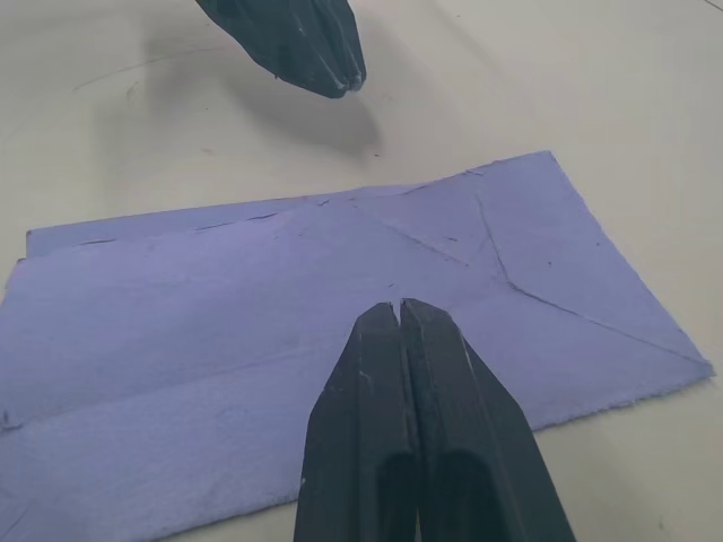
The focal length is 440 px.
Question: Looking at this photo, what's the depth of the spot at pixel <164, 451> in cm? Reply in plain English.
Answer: About 8.5 centimetres from the camera.

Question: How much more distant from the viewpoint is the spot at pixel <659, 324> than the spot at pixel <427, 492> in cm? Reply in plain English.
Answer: by 4.5 centimetres

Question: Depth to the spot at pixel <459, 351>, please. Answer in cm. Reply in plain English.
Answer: Around 7.1 centimetres.

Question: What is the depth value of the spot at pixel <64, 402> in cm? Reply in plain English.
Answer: The spot at pixel <64, 402> sits about 9.0 centimetres away.

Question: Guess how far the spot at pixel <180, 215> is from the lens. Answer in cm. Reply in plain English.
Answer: 12.2 centimetres, roughly.

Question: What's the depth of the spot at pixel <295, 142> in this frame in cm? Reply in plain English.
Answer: It's 14.1 centimetres away.

